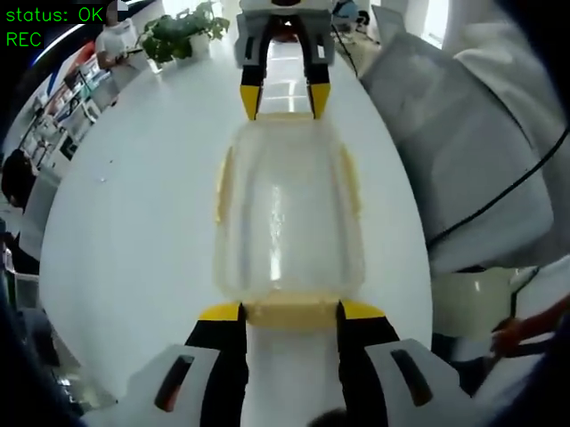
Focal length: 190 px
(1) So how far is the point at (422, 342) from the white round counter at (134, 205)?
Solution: approx. 17.5 in
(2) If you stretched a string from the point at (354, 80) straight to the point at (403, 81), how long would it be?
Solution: approx. 5.2 in
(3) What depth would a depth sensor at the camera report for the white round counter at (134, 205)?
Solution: approx. 9.0 in
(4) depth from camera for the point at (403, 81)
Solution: approx. 9.6 in
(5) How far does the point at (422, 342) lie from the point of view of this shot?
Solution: approx. 5.4 in
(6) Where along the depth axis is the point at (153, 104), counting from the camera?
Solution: approx. 14.6 in
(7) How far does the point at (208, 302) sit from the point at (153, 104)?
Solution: approx. 21.8 in
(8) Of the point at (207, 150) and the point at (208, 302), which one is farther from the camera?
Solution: the point at (207, 150)
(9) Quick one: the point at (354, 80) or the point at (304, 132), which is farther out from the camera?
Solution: the point at (354, 80)
